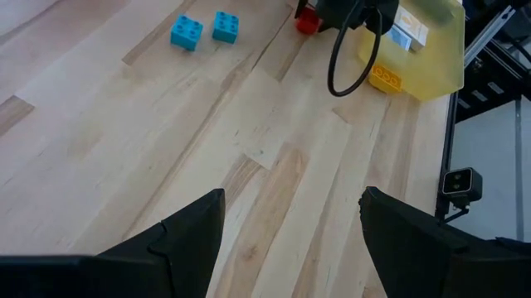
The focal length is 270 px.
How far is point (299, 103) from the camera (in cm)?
39.5
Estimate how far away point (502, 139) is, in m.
2.267
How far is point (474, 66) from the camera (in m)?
0.679
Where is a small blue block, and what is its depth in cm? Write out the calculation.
Location: (227, 21)
Edges: (214, 24), (237, 30)
Apparent size = sqrt((237 - 214)^2 + (30 - 24)^2) = 24 px
Actual size ≈ 3.1 cm
Distance = focal length * actual size / apparent size = 270 * 3.1 / 24 = 34.9 cm
